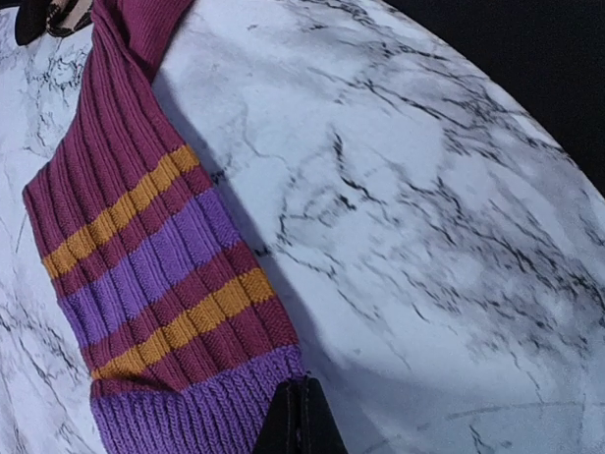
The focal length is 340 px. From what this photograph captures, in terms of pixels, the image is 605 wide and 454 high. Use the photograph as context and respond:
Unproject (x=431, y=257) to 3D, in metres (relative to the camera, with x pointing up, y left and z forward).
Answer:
(-0.010, -0.042, 0.105)

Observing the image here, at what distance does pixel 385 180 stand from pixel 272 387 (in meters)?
0.079

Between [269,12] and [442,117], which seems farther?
[269,12]

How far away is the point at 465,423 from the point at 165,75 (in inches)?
7.52

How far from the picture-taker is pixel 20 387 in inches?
4.67

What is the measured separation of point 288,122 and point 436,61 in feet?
0.223

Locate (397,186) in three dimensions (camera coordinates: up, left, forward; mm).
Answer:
(14, -33, 113)

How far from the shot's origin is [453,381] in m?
0.094

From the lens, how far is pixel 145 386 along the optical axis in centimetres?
10.6

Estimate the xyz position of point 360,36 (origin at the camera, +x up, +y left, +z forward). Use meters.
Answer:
(0.083, -0.026, 0.131)

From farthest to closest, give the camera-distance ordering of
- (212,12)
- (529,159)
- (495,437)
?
(212,12)
(529,159)
(495,437)

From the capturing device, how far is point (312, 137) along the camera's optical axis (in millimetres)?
122

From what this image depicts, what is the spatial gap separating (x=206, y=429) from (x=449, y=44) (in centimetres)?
17.9

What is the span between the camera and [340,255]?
0.110m

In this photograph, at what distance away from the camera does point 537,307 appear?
0.095m

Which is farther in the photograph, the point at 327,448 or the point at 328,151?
the point at 328,151

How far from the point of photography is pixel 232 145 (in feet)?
0.417

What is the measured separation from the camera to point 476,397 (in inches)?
3.60

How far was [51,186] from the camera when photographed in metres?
0.133

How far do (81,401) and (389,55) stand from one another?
199mm

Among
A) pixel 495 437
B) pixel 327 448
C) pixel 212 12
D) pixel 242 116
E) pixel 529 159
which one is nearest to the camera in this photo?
pixel 327 448

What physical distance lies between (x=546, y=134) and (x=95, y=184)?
190 mm

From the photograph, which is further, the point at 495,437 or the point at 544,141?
the point at 544,141
